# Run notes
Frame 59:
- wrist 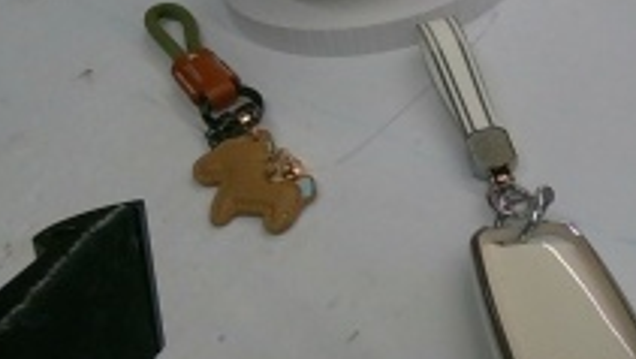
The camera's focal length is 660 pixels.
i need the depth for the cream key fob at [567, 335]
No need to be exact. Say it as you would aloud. Seventeen centimetres
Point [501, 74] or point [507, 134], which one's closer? Point [507, 134]
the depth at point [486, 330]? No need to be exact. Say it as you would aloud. Nineteen centimetres
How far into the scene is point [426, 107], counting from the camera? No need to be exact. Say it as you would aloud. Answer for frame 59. Twenty-seven centimetres
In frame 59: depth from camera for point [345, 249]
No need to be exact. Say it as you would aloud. Twenty-three centimetres
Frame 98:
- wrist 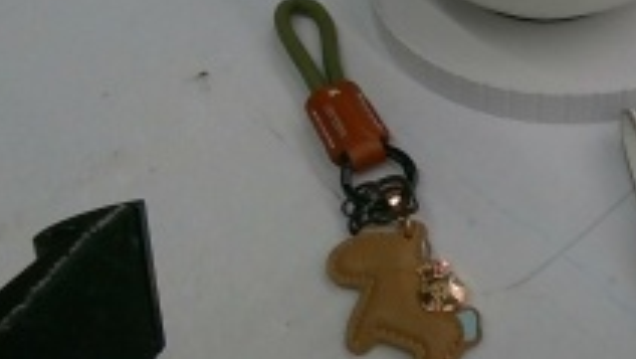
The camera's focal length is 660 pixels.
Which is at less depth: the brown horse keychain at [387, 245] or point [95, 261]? Point [95, 261]
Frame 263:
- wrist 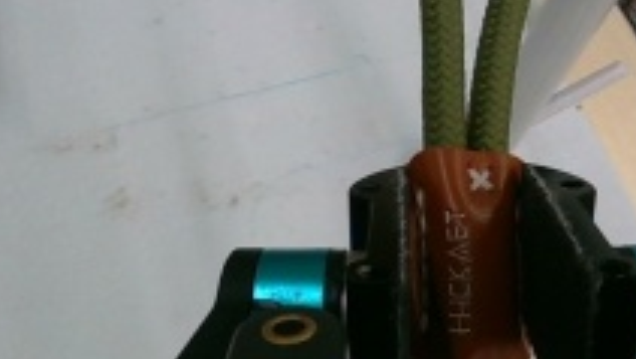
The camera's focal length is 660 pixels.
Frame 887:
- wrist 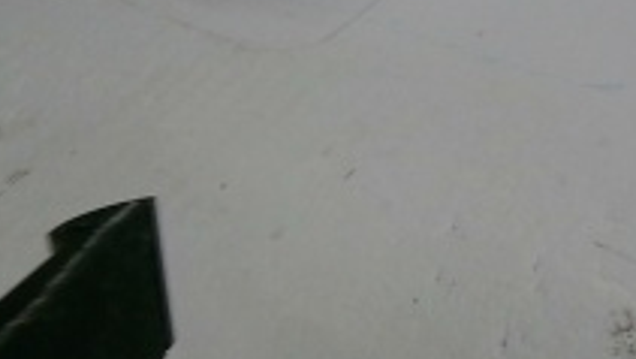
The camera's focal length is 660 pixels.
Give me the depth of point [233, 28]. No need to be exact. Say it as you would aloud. Thirty centimetres
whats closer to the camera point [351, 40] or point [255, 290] Point [255, 290]
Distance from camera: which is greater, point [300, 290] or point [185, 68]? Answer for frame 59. Point [185, 68]
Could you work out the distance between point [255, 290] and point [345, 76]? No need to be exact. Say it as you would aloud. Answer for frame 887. Ten centimetres
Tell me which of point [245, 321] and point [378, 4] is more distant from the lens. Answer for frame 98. Point [378, 4]
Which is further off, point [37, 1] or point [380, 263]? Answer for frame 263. Point [37, 1]
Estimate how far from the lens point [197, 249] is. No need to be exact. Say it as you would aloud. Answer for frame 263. Thirty-three centimetres
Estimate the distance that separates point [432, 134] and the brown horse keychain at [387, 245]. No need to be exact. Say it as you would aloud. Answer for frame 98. Five centimetres
